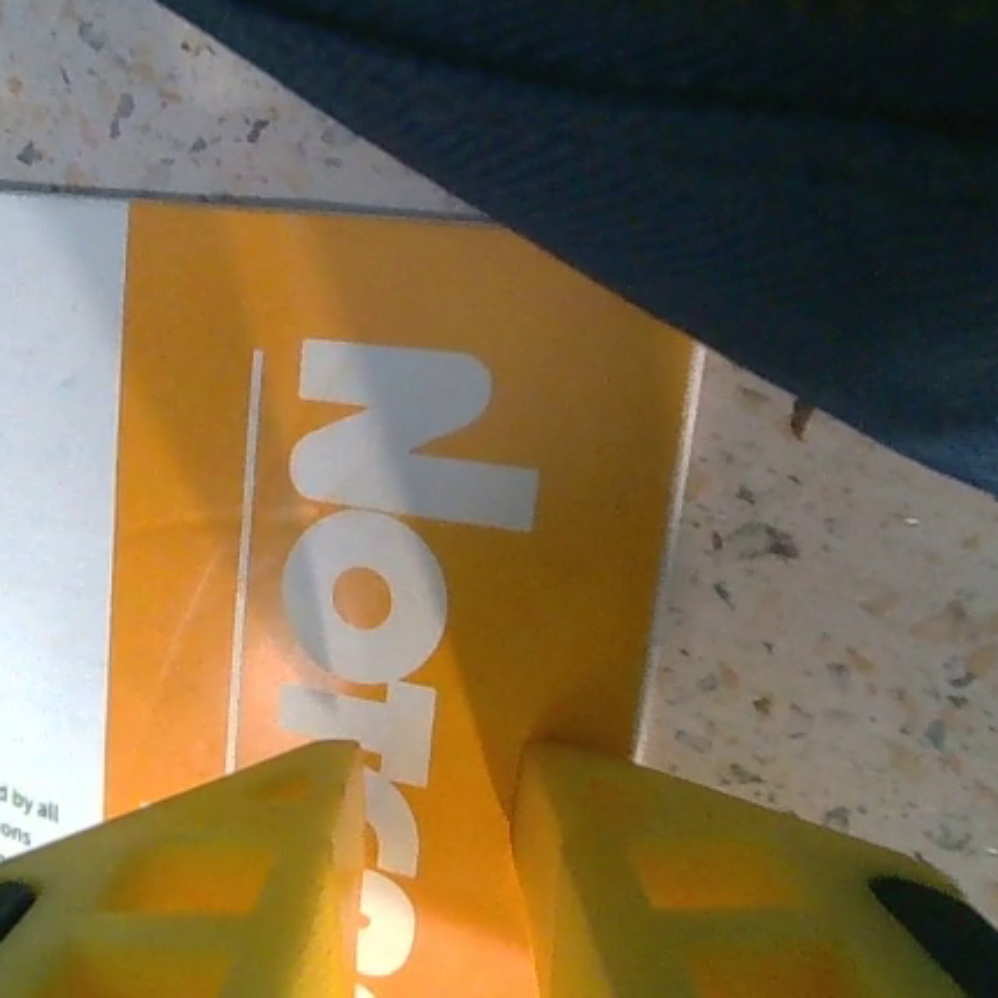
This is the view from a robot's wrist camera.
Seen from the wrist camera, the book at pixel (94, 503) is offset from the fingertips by 4.1 cm to the left.
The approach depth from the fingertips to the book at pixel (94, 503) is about 2.5 cm.
